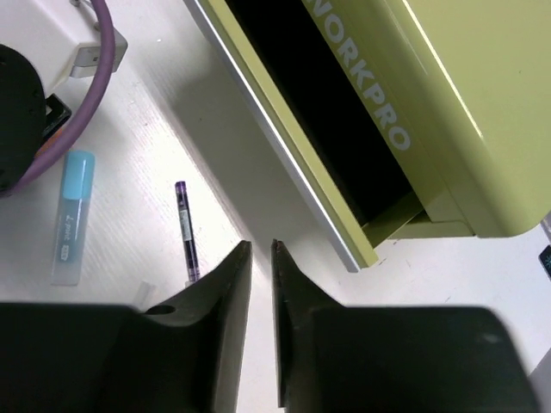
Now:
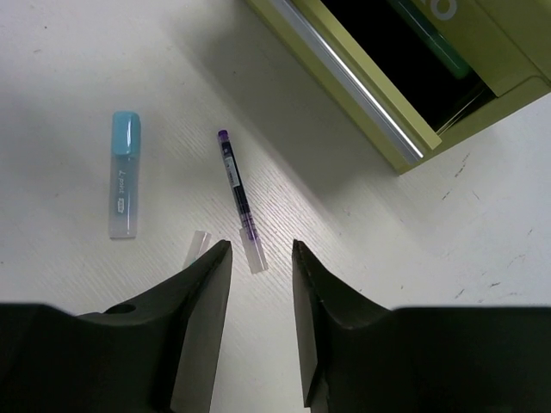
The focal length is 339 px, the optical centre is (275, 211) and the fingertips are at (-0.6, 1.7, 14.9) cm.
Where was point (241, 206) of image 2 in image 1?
[190, 261]
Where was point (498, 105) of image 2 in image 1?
[432, 228]
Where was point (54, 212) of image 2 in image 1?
out of view
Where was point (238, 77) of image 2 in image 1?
[203, 124]
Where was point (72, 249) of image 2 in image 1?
[6, 293]
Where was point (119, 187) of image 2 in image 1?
[64, 234]
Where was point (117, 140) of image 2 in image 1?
[68, 183]
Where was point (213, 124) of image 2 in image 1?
[172, 171]
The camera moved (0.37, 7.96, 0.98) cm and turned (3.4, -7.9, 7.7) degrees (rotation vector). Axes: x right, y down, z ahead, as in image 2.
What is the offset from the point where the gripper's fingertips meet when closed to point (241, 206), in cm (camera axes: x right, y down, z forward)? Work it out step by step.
In image 1: (190, 261)
Lens distortion: small
Without the rotation = (190, 261) rotated by (-3.4, 7.9, -7.7) degrees = (246, 288)
Disparity in y = 288 - 206 = 82 px
Pixels from centre = 288 - 211 = 77 px
Depth = (focal length * move down - pixels from centre * move ahead) / disparity = (339 * 7.96 - 77 * 0.98) / 82 = (2698.44 - 75.46) / 82 = 2622.98 / 82 = 32.0 cm
Right of the camera = (x - centre x) * depth / focal length = (241 - 275) * 32.0 / 339 = -3.2 cm
Down from the camera = (y - centre y) * depth / focal length = (206 - 211) * 32.0 / 339 = -0.5 cm
Offset = (right, down, depth) - fingertips = (-3.2, -0.5, 32.0) - (-0.6, 1.7, 14.9) = (-2.6, -2.2, 17.1) cm
Is that point where the fingertips would close? no
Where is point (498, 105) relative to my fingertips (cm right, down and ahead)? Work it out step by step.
In image 1: (432, 228)
Lens distortion: small
Without the rotation = (432, 228) rotated by (-3.4, 7.9, -7.7) degrees = (496, 224)
Disparity in y = 224 - 105 = 119 px
Pixels from centre = 224 - 211 = 13 px
Depth = (focal length * move down - pixels from centre * move ahead) / disparity = (339 * 7.96 - 13 * 0.98) / 119 = (2698.44 - 12.74) / 119 = 2685.7 / 119 = 22.6 cm
Right of the camera ~ 15.1 cm
Down from the camera ~ -7.2 cm
Offset = (right, down, depth) - fingertips = (15.1, -7.2, 22.6) - (-0.6, 1.7, 14.9) = (15.7, -8.9, 7.7) cm
Is that point where the fingertips would close? no
